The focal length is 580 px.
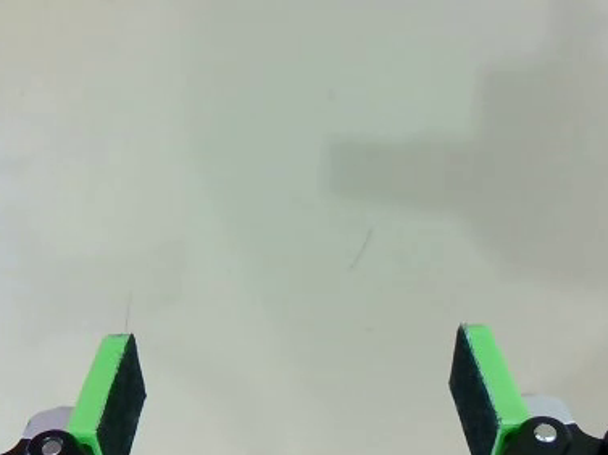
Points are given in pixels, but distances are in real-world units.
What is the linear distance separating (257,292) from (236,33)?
0.151 m

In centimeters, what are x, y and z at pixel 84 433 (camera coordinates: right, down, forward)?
(-3.8, 3.7, 9.4)

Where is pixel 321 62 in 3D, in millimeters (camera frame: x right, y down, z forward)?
(9, -85, 294)

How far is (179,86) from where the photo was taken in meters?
0.320

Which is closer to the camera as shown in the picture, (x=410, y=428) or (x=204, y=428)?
(x=410, y=428)

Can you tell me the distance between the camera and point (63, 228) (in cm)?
37.8

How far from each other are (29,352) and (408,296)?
305 millimetres

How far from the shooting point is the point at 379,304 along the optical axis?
329mm

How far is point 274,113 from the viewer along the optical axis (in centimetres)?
31.0

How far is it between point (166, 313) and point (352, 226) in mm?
140

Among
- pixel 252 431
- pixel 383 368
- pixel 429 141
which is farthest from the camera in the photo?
pixel 252 431

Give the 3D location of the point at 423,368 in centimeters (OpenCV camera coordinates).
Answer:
(7.0, 8.4, 33.5)

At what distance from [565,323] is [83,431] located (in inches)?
10.90

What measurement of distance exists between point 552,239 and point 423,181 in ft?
0.248

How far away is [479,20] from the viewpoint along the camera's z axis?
26.5 cm

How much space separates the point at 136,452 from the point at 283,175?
0.870 feet

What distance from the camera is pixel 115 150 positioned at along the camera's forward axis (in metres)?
0.346

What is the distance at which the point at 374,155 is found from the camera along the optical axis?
11.90 inches

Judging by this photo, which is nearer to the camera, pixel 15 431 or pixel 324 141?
pixel 324 141

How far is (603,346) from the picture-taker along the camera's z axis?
29.9 cm

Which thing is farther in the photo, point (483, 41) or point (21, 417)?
point (21, 417)

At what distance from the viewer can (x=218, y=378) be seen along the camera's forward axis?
380 millimetres

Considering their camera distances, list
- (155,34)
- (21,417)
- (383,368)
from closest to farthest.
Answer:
(155,34) → (383,368) → (21,417)
